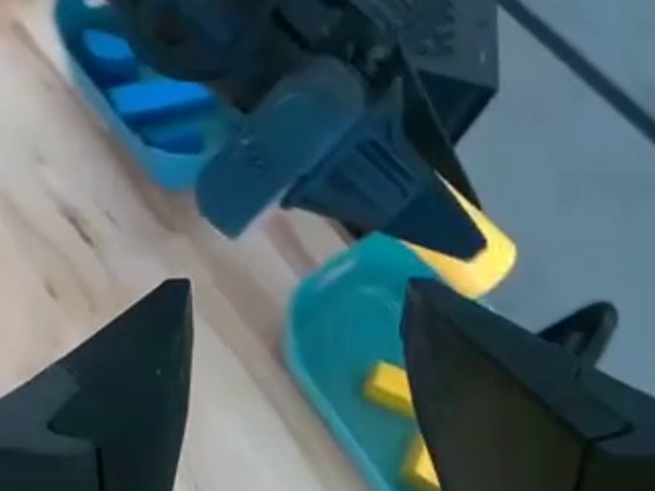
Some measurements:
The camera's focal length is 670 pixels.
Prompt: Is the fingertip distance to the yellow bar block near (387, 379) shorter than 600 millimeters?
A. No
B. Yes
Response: B

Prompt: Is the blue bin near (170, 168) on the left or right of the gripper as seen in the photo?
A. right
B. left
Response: B

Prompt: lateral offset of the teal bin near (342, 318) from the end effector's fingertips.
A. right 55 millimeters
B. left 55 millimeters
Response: A

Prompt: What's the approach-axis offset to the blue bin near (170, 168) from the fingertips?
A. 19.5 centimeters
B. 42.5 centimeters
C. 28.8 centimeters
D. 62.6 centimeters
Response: C

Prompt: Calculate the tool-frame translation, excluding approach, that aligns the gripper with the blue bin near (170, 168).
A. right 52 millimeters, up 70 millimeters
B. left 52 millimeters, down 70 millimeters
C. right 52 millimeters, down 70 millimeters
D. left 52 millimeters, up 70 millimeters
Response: B

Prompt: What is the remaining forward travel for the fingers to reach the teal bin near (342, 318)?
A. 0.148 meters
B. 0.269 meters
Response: B

